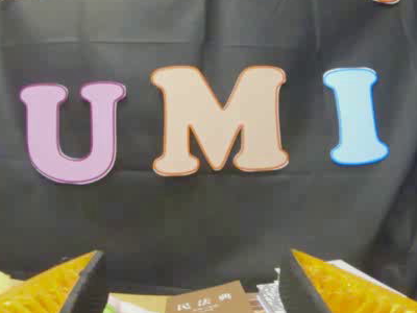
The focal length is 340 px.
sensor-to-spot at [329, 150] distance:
90.2 cm
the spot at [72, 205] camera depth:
86.5 cm
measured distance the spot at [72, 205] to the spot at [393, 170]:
89.9 cm
